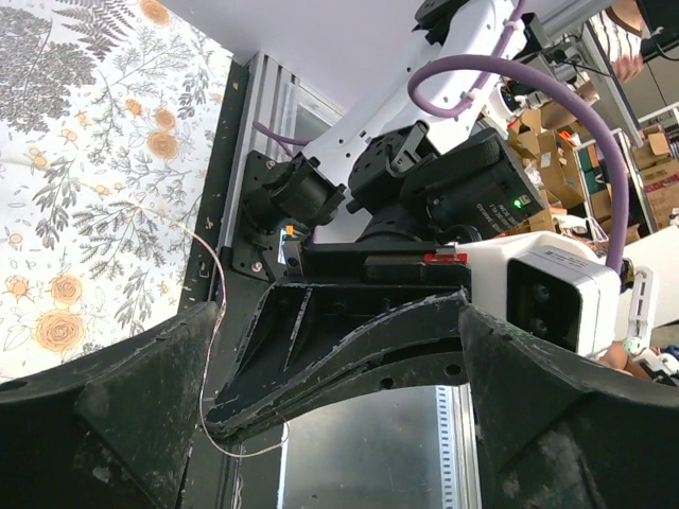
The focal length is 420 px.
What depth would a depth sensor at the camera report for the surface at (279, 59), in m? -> Close to 0.738 meters.
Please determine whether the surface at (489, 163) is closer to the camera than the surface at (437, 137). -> yes
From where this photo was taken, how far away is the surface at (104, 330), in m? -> The depth is 0.423 meters.
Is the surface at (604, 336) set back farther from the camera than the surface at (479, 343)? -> yes
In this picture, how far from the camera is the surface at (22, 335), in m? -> It's about 0.375 meters away.
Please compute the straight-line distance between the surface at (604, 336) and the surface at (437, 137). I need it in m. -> approx 0.217 meters
